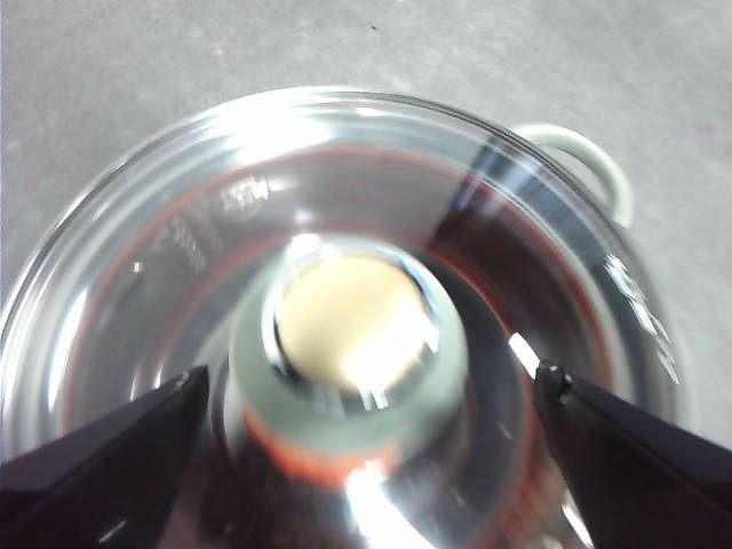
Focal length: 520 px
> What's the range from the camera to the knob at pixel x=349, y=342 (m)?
Depth: 0.136 meters.
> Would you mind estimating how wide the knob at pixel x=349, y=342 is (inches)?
Maybe 1.5 inches.
